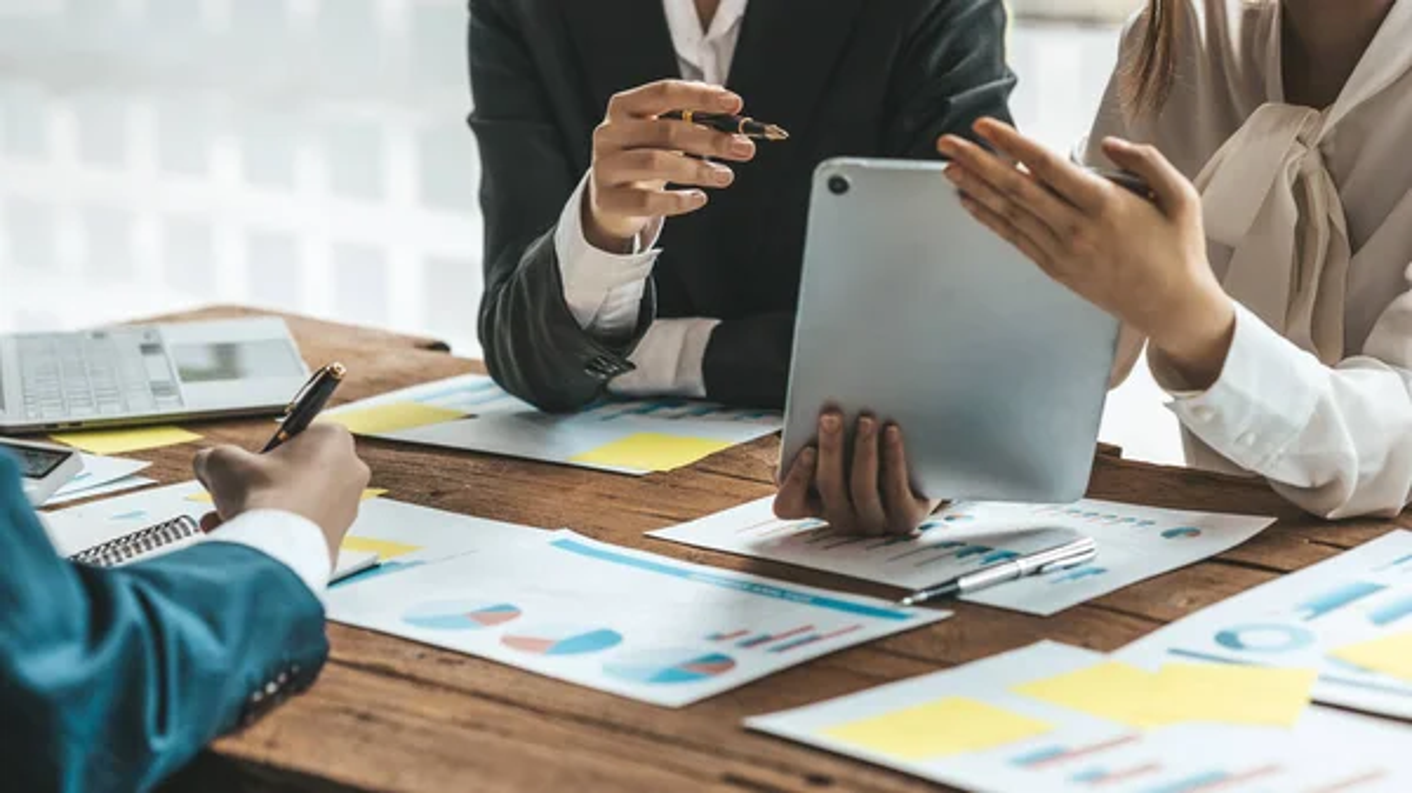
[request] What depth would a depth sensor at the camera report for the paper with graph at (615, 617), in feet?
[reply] 4.8 ft
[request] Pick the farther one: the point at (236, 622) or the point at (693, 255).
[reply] the point at (693, 255)
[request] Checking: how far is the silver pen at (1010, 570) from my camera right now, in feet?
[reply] 5.0 ft
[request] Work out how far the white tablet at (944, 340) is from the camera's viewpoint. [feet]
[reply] 5.1 ft
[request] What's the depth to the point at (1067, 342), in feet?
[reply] 5.1 ft
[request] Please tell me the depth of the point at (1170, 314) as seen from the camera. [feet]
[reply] 4.9 ft
